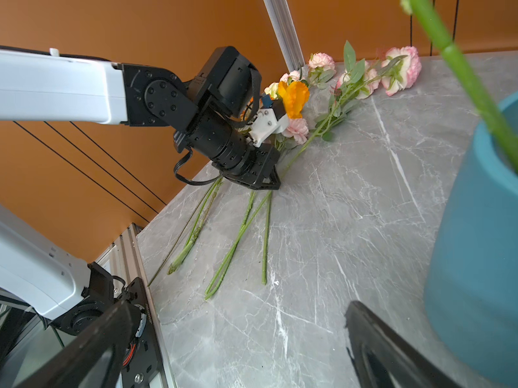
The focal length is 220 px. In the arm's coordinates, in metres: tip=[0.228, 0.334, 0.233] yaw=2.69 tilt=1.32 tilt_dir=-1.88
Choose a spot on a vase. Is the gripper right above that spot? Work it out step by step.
Vase: at (489, 251)
Going straight down, the gripper lands at: (341, 381)
Error right in the picture: about 0.106 m
Error up in the picture: about 0.017 m
Picture right, in the arm's axes = (cos(yaw), sin(yaw)) = (cos(2.69), sin(2.69)) = (-0.900, 0.436)
Picture up, in the arm's axes = (-sin(yaw), cos(yaw)) = (-0.436, -0.900)
Move = error right * picture right + error up * picture up = 0.106 * (-0.900, 0.436) + 0.017 * (-0.436, -0.900) = (-0.103, 0.031) m
Goal = tip + move = (0.228, 0.334) + (-0.103, 0.031) = (0.125, 0.365) m
Distance to move = sqrt((-0.103)^2 + 0.031^2) = 0.108 m
Lined up (within 0.02 m)? 0.108 >= 0.02, so no
